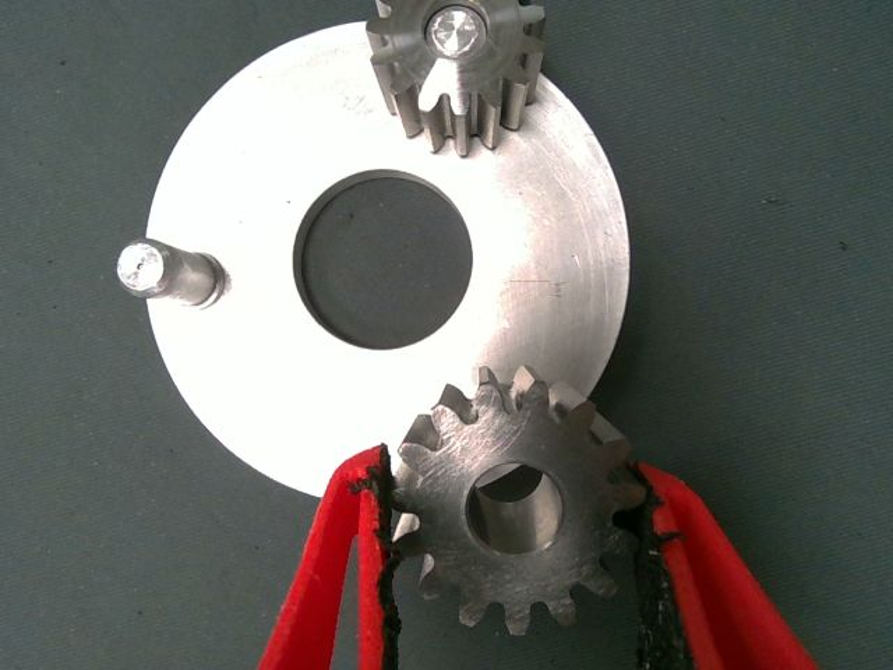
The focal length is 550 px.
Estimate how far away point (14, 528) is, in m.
0.155
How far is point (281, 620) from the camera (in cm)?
6.5
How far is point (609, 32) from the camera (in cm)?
15.3
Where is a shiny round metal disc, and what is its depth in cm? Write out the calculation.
Pixel: (299, 126)
Opposite edges: (154, 326), (601, 152)
Apparent size = sqrt((601 - 154)^2 + (326 - 152)^2) = 480 px
Real size: about 13.1 cm
Distance = focal length * real size / apparent size = 550 * 13.1 / 480 = 15.0 cm
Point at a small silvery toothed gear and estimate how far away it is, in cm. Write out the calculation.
Pixel: (482, 466)
Opposite edges: (460, 620), (568, 387)
Apparent size = sqrt((568 - 460)^2 + (620 - 387)^2) = 257 px
Real size: about 4.0 cm
Distance = focal length * real size / apparent size = 550 * 4.0 / 257 = 8.6 cm
